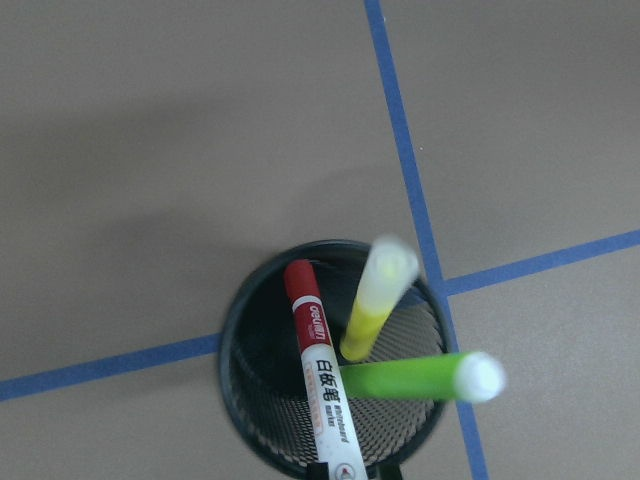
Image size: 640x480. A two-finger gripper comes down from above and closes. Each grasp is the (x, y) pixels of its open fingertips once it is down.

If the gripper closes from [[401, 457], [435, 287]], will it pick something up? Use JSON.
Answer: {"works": true}

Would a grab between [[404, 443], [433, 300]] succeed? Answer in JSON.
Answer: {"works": true}

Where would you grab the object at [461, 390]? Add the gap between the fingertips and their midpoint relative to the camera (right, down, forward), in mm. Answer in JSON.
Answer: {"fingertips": [[393, 331], [426, 419]], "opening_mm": 36, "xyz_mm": [34, 51, 177]}

